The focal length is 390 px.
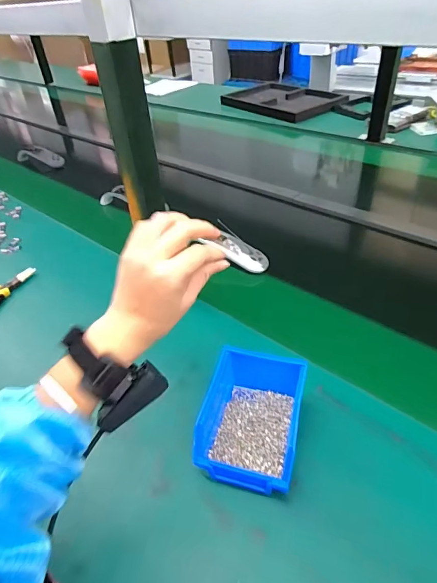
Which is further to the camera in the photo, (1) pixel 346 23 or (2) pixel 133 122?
(2) pixel 133 122

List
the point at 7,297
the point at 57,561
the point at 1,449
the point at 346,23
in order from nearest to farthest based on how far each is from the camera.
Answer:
1. the point at 1,449
2. the point at 346,23
3. the point at 57,561
4. the point at 7,297

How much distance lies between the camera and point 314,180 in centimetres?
185.5

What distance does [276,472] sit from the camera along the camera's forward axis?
1.426 ft

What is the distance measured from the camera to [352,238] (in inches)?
55.32

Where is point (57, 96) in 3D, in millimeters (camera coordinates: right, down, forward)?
(-876, -1055, 2059)

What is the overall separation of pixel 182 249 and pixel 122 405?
0.153 meters

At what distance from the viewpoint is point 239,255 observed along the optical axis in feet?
2.429

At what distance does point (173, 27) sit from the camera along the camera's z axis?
420mm

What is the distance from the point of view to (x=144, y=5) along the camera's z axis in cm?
42.5

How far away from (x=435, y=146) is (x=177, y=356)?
1051mm

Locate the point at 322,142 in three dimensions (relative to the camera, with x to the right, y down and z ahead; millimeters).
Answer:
(443, -640, 1670)

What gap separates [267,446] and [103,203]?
750 millimetres

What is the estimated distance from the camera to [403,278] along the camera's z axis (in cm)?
143.2

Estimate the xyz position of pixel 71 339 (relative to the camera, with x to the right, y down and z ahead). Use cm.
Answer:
(-12.7, 4.1, 33.3)

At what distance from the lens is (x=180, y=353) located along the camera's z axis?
558mm

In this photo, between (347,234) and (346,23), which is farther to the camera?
(347,234)

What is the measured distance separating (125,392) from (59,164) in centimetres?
107.5

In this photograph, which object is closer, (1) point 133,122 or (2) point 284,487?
(2) point 284,487

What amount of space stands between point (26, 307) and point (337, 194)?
1586mm

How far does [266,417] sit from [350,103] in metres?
1.239

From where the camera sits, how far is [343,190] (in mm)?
1870

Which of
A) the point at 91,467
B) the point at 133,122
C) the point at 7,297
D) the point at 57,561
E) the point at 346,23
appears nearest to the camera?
the point at 346,23
